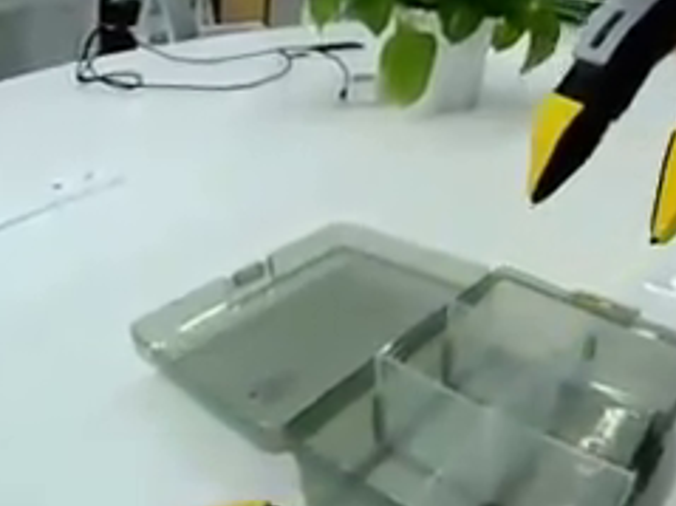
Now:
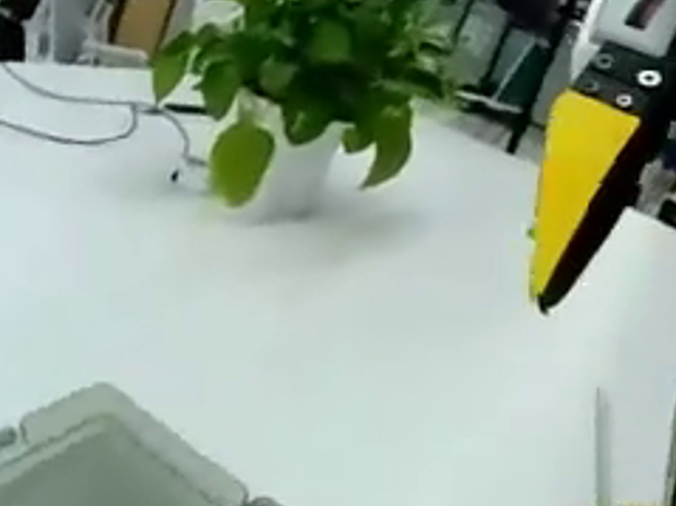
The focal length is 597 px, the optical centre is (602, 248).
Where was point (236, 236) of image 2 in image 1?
[413, 128]
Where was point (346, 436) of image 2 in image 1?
[552, 252]
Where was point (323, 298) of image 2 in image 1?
[506, 162]
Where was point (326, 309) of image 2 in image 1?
[511, 170]
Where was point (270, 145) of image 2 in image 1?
[433, 44]
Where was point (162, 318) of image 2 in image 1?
[368, 190]
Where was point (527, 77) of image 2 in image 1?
out of view
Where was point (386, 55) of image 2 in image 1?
out of view
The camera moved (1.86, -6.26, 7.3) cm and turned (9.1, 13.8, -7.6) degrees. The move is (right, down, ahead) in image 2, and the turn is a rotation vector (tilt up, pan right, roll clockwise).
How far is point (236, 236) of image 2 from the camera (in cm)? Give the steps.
Match in image 1: (413, 128)
Lens distortion: too large to triangulate
Estimated depth ~ 52.6 cm
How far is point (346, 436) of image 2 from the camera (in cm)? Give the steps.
Match in image 1: (552, 252)
Lens distortion: too large to triangulate
Estimated depth ~ 34.9 cm
